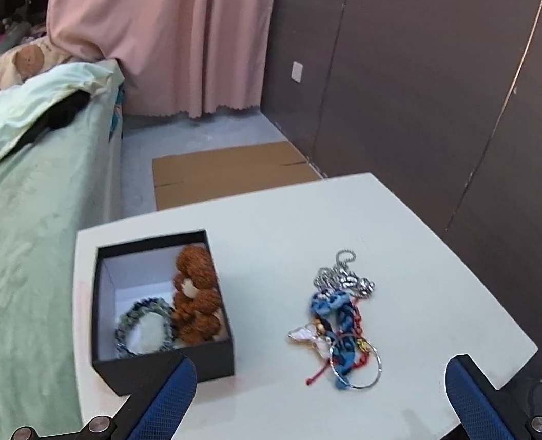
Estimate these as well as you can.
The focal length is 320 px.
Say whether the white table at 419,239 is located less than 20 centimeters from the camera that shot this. No
